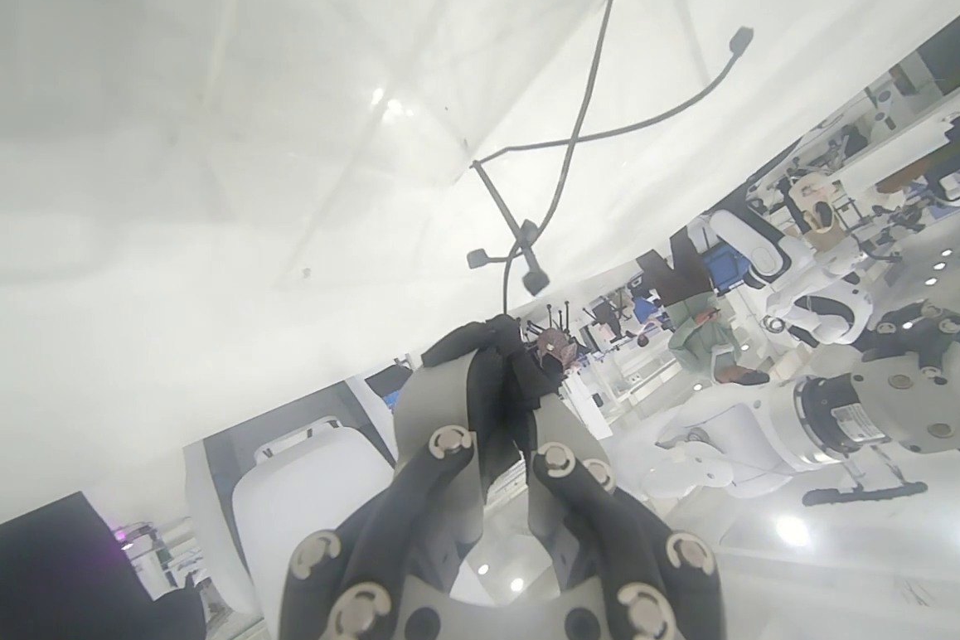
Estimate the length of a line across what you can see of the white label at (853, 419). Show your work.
Real size ≈ 3.0 cm
Edge pixels: (843, 406), (869, 440)
Apparent size = √((869 - 843)² + (440 - 406)²) = 43 px
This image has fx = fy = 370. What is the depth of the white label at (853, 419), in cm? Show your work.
Depth = focal length × real size / apparent size = 370 × 3.0 / 43 = 25.8 cm
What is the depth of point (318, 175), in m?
0.119
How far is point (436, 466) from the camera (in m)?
0.087
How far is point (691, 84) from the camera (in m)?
0.190
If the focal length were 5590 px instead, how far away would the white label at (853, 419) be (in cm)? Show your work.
Depth = focal length × real size / apparent size = 5590 × 3.0 / 43 = 390.0 cm
